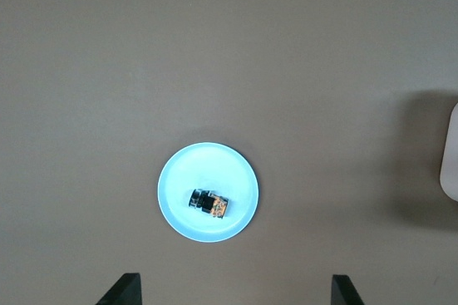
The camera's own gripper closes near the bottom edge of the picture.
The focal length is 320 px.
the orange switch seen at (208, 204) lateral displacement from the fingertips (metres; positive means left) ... 0.078
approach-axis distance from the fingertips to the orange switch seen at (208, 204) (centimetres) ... 41.5
